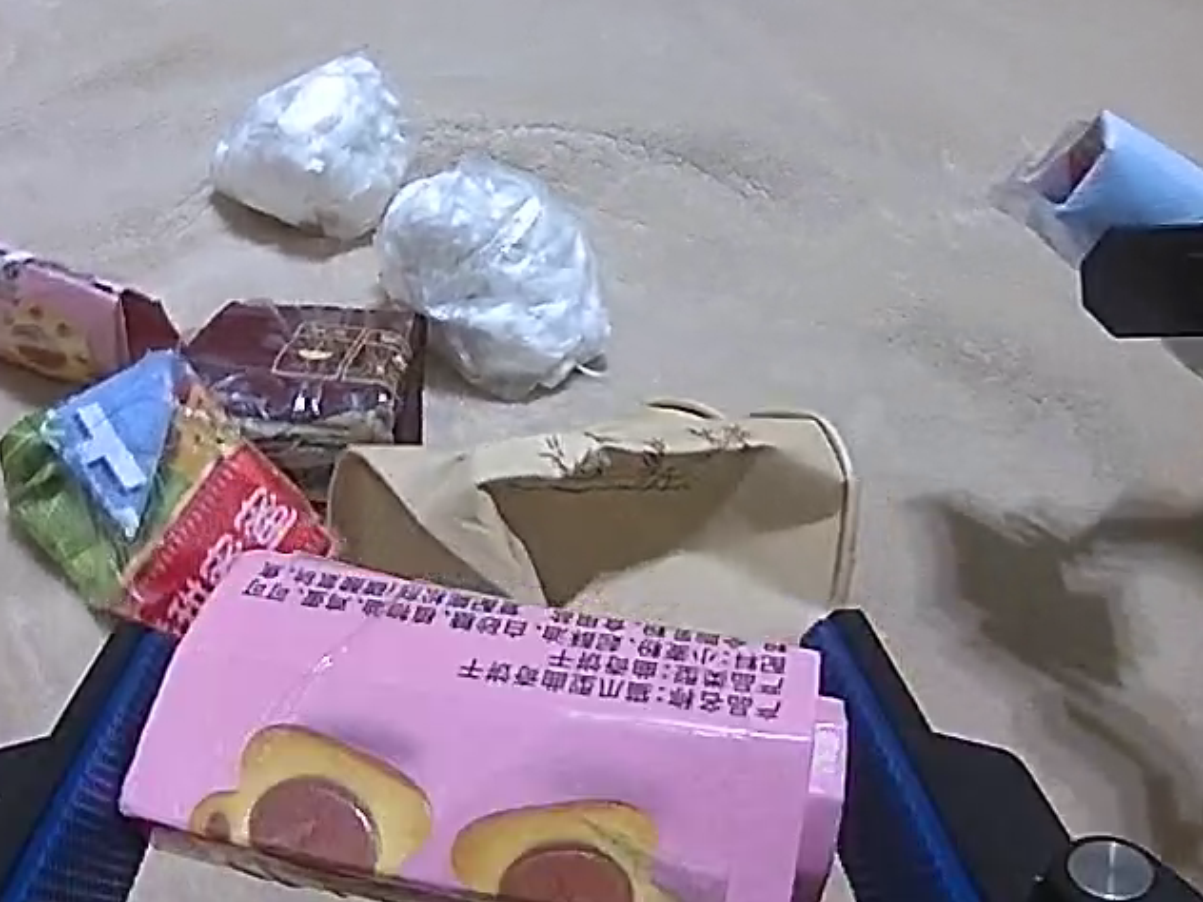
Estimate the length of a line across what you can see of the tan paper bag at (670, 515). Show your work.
True span ≈ 9.7 cm
Opposite edges: (333, 486), (856, 532)
Apparent span = √((856 - 333)² + (532 - 486)²) = 525 px
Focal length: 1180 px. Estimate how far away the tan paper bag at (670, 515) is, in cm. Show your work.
Distance from the camera = focal length × true span / apparent span = 1180 × 9.7 / 525 = 21.8 cm
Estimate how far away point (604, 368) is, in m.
0.296
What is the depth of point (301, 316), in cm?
28.3
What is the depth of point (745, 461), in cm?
20.5
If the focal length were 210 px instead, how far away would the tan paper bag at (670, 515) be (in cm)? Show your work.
Distance from the camera = focal length × true span / apparent span = 210 × 9.7 / 525 = 3.9 cm
